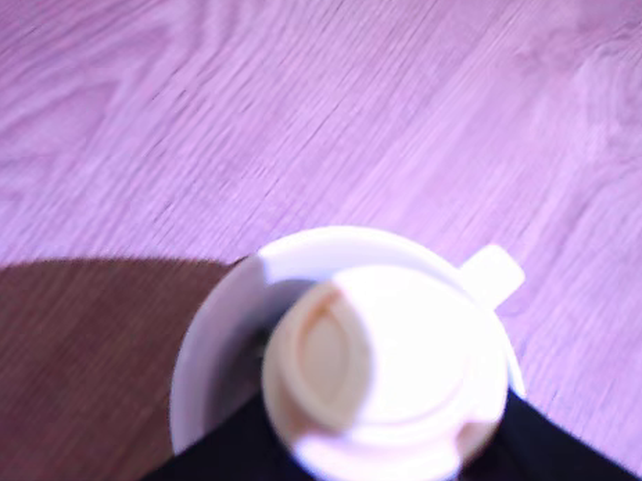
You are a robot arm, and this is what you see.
<question>Does the spot at column 487, row 214 sit beyond the 20 centimeters mark from the camera?</question>
<answer>yep</answer>
<question>Let me check the distance from the spot at column 15, row 340 to the spot at column 487, row 214. Round it. Answer in a sentence.</question>
<answer>The distance from the spot at column 15, row 340 to the spot at column 487, row 214 is 18 centimeters.</answer>
<question>Is the spot at column 147, row 94 less than 20 centimeters away from where the picture was taken?</question>
<answer>nope</answer>
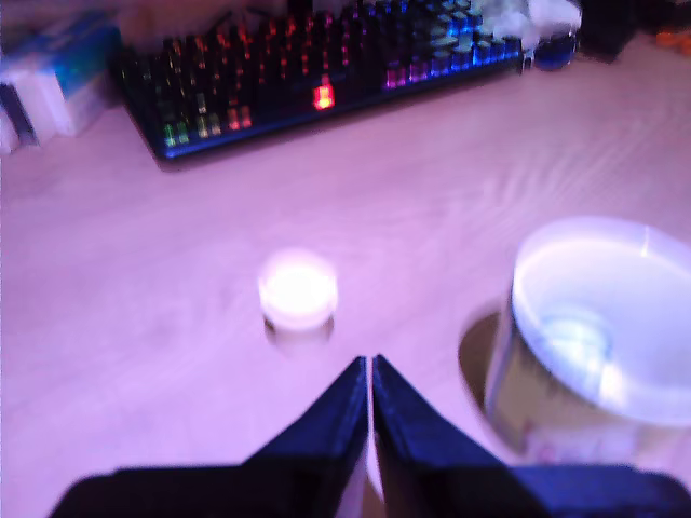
<question>Does the spot at column 638, row 40 sit beyond the 70 centimeters mark from the camera?</question>
<answer>nope</answer>
<question>Let me check the distance from the spot at column 450, row 355 to the spot at column 10, row 409. Round it. Answer in a sentence.</question>
<answer>The distance from the spot at column 450, row 355 to the spot at column 10, row 409 is 21 centimeters.</answer>
<question>Is the spot at column 158, row 59 less than 90 centimeters away from where the picture was taken?</question>
<answer>yep</answer>
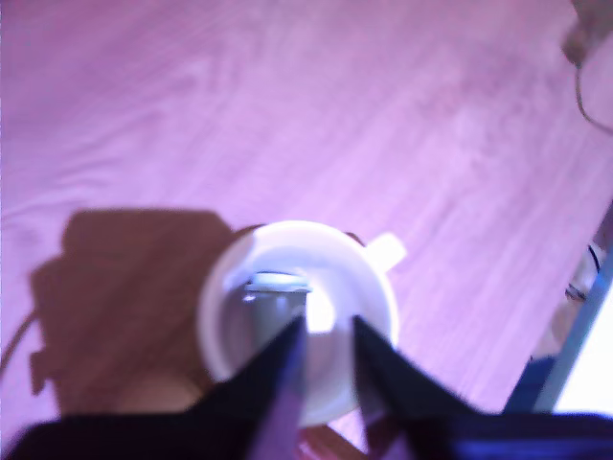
<question>Does the spot at column 349, row 34 sit beyond the 70 centimeters mark from the camera?</question>
<answer>nope</answer>
<question>Let me check the distance from the spot at column 379, row 304 to the spot at column 586, row 300. Round it. Answer in a sentence.</question>
<answer>The distance from the spot at column 379, row 304 to the spot at column 586, row 300 is 19 centimeters.</answer>
<question>Is the spot at column 379, row 304 less than 9.1 centimeters away from where the picture was taken?</question>
<answer>nope</answer>
